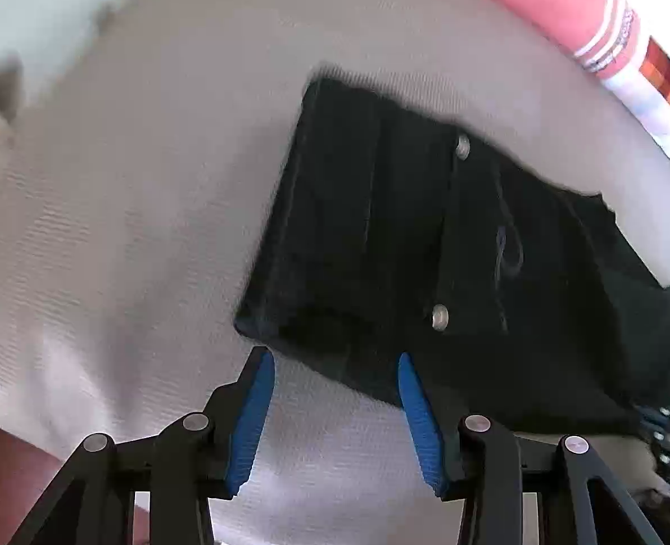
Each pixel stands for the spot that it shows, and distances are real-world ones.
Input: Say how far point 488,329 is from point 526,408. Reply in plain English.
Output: A straight line from point 488,329 to point 526,408 would be 6.6 cm long.
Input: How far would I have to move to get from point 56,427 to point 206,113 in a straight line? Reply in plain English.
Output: Measured in 3D, the distance from point 56,427 to point 206,113 is 20.3 cm.
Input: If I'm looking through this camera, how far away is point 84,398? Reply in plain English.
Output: From the lens, point 84,398 is about 13.5 cm away.
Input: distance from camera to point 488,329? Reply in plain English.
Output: From where the picture was taken, point 488,329 is about 19.5 cm away.
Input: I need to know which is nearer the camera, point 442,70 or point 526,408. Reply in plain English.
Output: When point 442,70 and point 526,408 are compared by distance to the camera, the closer is point 526,408.
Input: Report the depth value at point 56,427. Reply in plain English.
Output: Along the camera's viewing axis, point 56,427 is 12.5 cm out.
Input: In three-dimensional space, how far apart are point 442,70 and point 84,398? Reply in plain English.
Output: In the real scene, point 442,70 and point 84,398 are separated by 35.0 cm, point to point.
